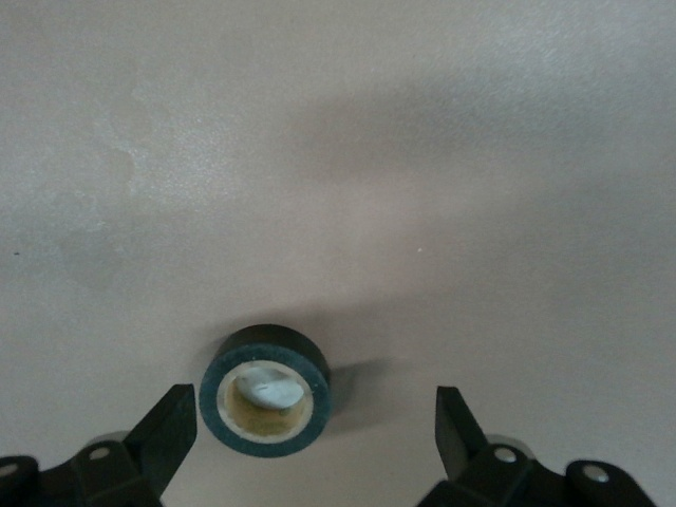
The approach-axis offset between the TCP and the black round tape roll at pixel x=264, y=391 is 0.7 inches.
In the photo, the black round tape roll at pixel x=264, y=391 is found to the left of the gripper.
